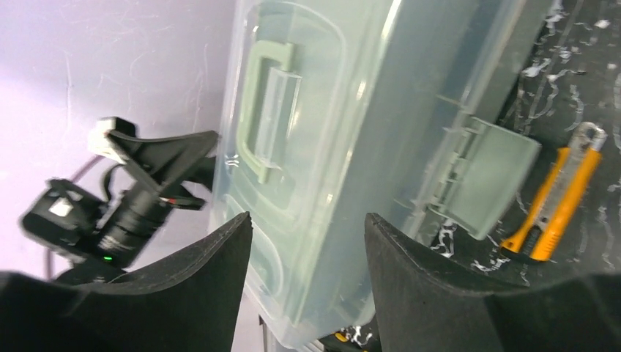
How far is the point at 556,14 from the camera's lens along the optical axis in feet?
0.93

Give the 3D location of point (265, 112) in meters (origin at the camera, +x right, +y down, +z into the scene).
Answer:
(-0.039, -0.057, 0.274)

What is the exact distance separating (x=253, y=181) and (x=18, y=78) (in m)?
0.39

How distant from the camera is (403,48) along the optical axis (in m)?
0.18

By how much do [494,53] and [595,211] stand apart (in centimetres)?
18.2

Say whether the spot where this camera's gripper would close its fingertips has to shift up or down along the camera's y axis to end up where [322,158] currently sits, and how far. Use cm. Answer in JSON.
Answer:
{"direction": "up", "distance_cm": 3.2}

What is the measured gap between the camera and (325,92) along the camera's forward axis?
0.721 feet

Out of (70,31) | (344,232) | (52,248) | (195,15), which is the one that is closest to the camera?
(344,232)

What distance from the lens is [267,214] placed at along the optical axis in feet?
0.95

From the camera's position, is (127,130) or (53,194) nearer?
(53,194)

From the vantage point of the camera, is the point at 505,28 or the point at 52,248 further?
the point at 52,248

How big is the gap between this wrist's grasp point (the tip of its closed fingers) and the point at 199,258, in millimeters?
64

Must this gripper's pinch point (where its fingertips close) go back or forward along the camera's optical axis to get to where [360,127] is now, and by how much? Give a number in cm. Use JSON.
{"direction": "forward", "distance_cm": 4.9}

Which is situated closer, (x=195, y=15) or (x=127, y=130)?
(x=127, y=130)

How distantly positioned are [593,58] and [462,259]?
0.769 ft

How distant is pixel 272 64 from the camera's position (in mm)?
265

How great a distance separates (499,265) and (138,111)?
0.57 meters

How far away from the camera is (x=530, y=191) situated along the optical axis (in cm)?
31.1

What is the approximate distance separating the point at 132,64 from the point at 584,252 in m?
0.64

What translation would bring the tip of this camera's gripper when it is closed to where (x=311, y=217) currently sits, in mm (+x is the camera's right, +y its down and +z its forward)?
(8, 11, 90)

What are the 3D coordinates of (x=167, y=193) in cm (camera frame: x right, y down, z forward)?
(-14.7, 1.4, 32.3)

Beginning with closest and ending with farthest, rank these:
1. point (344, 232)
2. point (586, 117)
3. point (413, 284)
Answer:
point (413, 284) < point (344, 232) < point (586, 117)

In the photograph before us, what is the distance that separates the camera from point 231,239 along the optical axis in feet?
0.36

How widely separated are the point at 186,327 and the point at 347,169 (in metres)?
0.15

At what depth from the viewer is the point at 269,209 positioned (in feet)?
0.95

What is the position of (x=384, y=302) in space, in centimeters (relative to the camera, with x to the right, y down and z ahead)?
(2.5, 4.3, 11.0)

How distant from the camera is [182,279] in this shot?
0.07 metres
